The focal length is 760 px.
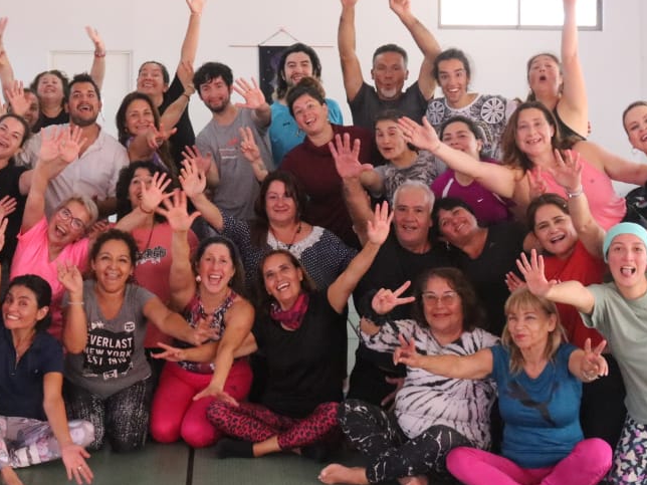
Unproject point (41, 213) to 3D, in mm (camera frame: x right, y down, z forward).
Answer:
(-1681, -170, 4380)

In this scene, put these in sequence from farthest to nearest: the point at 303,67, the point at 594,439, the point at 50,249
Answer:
1. the point at 303,67
2. the point at 50,249
3. the point at 594,439

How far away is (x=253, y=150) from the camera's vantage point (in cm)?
485

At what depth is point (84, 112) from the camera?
475 cm

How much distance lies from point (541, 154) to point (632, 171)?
0.55 meters

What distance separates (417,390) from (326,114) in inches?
67.9

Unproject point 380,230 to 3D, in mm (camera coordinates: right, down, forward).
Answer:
(278, -67, 3936)

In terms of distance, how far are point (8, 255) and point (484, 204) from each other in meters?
2.89

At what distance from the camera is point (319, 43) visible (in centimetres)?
997

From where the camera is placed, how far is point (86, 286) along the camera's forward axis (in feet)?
13.6

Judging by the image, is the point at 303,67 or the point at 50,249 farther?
the point at 303,67

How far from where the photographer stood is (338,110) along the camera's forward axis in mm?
6067

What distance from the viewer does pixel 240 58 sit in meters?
9.90

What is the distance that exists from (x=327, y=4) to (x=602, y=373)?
7.43m

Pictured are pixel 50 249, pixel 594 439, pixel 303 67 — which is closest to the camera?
pixel 594 439

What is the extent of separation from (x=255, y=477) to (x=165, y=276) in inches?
51.4

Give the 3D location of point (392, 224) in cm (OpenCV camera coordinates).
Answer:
(38, -11, 438)

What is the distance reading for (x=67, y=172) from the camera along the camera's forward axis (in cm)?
470

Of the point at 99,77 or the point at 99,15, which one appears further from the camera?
the point at 99,15

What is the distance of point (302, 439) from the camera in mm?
4075

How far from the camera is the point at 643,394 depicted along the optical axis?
12.2ft

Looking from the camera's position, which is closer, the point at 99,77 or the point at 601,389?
the point at 601,389

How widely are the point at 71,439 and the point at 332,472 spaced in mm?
1298
